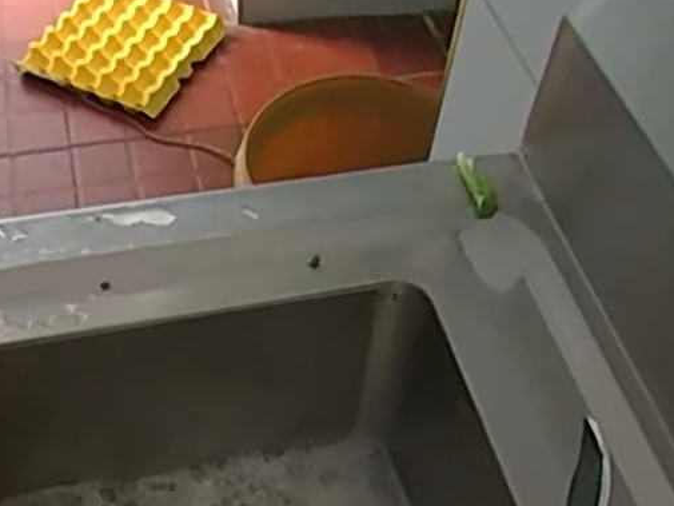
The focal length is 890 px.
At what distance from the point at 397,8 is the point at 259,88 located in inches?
14.27

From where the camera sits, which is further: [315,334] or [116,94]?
[116,94]

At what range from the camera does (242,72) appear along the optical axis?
5.295ft

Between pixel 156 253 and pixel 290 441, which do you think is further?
pixel 290 441

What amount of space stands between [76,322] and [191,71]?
1237 mm

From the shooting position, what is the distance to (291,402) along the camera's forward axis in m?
0.578

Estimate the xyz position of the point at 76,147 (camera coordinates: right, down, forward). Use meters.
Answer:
(-0.440, -0.178, 1.503)

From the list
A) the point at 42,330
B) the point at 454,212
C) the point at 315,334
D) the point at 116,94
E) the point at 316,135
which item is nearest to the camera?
the point at 42,330

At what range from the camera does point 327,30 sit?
184.1 centimetres

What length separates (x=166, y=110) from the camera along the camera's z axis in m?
1.558

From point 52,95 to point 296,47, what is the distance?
0.467 metres

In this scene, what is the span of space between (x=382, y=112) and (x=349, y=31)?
728 millimetres

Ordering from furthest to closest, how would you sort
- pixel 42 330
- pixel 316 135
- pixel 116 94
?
pixel 116 94, pixel 316 135, pixel 42 330

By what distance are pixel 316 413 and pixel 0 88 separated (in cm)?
118.7

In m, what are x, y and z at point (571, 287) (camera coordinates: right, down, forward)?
(0.124, 0.018, 0.473)

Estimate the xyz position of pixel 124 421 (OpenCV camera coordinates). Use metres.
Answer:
(-0.145, 0.115, 0.600)

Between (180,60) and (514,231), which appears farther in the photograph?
(180,60)

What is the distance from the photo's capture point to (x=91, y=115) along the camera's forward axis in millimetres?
1534

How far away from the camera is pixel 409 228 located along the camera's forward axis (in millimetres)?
486

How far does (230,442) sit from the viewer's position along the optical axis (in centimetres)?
59.4

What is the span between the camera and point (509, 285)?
472 mm

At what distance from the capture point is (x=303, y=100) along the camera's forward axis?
118.5cm

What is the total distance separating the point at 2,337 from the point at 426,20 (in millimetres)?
1481
